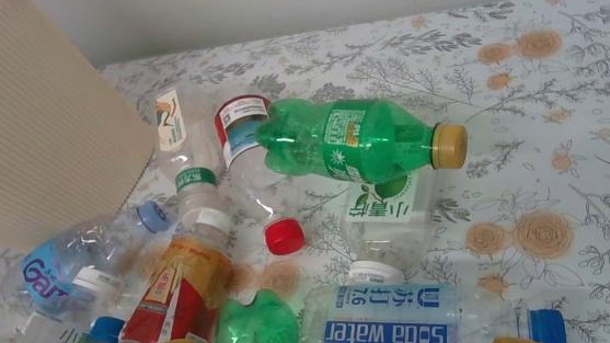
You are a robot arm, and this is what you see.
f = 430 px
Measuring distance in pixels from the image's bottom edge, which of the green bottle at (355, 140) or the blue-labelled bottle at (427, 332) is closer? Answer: the blue-labelled bottle
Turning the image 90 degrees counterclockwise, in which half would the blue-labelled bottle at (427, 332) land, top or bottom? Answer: top
